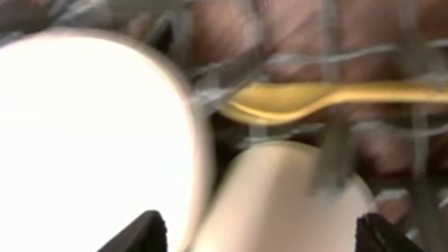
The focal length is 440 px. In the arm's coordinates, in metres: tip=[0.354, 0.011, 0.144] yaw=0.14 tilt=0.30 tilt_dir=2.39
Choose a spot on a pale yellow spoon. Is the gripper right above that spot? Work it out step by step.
Pale yellow spoon: at (267, 104)
Going straight down, the gripper lands at: (310, 97)
Offset right in the image ≈ -0.021 m
Offset up in the image ≈ -0.003 m
Image right, in the arm's axes = (cos(yaw), sin(yaw)) = (cos(0.14), sin(0.14)) = (0.990, 0.140)
Image up, in the arm's axes = (-sin(yaw), cos(yaw)) = (-0.140, 0.990)
Move = offset right * image right + offset up * image up = -0.021 * (0.990, 0.140) + (-0.003) * (-0.140, 0.990) = (-0.020, -0.006) m
Goal = tip + move = (0.354, 0.011) + (-0.020, -0.006) = (0.334, 0.005) m
Length of the move = sqrt((-0.020)^2 + (-0.006)^2) = 0.021 m
Lined up (within 0.02 m)? 0.021 >= 0.02, so no
